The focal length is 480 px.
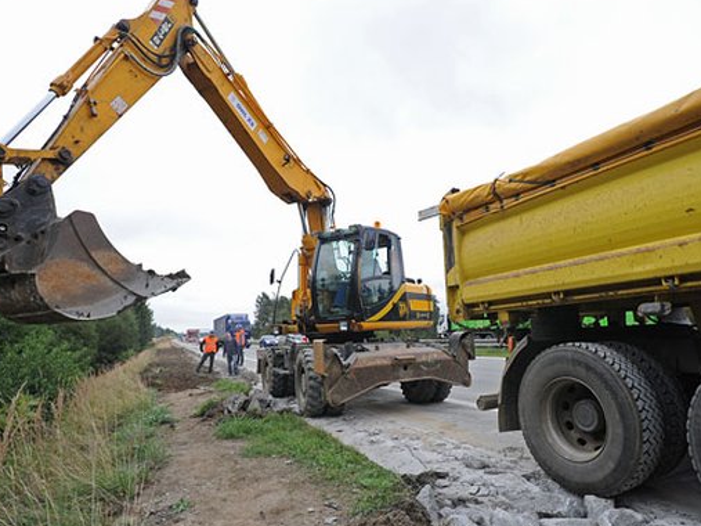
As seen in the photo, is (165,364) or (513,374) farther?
(165,364)

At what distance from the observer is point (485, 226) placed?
416cm

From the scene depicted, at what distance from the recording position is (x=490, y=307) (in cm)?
422

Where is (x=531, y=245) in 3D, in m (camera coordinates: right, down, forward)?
(1.40, -0.13, 3.69)

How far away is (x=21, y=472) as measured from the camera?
13.9 feet

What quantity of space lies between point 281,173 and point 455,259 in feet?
14.0

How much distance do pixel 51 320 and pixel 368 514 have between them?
279cm

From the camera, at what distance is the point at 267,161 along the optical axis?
7.70 m

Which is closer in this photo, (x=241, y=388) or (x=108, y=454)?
(x=108, y=454)

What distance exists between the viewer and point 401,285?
809cm

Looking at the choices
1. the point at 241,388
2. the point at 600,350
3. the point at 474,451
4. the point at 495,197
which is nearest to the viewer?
the point at 600,350

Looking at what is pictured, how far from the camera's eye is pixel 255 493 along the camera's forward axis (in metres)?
3.91

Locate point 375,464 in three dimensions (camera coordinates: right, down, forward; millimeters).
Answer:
(229, 1852, 4349)

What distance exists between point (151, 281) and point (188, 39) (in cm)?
355

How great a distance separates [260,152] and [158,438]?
4.43 m

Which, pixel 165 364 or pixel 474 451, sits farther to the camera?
pixel 165 364

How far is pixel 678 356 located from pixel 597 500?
1.12 meters

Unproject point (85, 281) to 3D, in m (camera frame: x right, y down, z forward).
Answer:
(-2.20, 0.16, 3.93)

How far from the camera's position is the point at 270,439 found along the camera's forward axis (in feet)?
18.4

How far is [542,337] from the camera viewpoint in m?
3.92

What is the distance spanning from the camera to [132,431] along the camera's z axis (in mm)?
6351

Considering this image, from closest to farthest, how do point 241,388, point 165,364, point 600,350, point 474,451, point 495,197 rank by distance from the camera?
1. point 600,350
2. point 495,197
3. point 474,451
4. point 241,388
5. point 165,364

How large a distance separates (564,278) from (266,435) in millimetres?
4093
